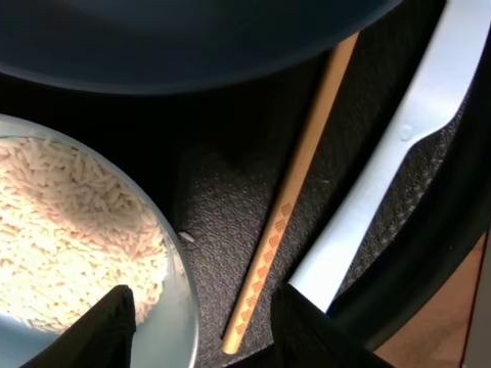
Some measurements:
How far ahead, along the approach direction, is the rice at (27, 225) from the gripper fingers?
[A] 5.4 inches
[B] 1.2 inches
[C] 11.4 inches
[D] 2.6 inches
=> B
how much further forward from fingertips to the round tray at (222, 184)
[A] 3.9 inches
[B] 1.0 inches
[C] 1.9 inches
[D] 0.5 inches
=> C
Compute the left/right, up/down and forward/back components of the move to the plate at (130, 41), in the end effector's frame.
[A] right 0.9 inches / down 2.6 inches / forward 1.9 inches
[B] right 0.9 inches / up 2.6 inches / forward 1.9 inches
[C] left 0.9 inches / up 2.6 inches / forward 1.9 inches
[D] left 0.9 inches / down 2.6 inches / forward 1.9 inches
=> C
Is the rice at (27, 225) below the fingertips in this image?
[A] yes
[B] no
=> B
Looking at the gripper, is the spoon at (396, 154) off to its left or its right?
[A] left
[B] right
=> B
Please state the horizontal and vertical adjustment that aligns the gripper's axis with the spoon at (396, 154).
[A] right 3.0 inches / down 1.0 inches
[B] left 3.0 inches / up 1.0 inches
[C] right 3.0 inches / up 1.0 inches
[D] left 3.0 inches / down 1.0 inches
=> C
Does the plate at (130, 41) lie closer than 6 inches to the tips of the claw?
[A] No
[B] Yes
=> B
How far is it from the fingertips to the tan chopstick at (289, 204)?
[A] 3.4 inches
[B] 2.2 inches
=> B
